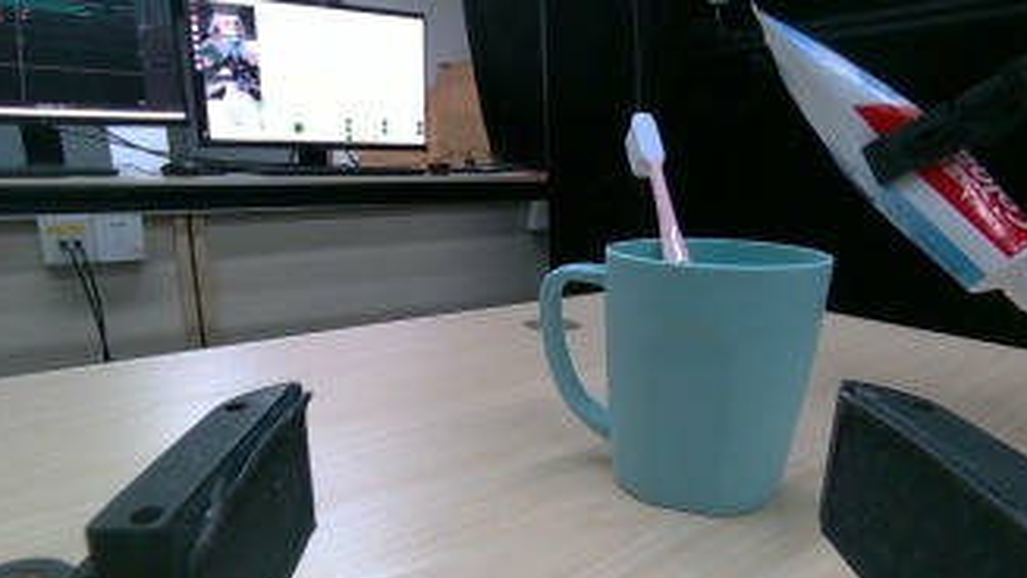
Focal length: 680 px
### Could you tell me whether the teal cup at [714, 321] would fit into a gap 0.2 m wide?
yep

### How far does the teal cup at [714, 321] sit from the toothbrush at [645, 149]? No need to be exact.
0.12 m

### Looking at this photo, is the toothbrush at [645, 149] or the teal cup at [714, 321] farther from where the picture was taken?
the toothbrush

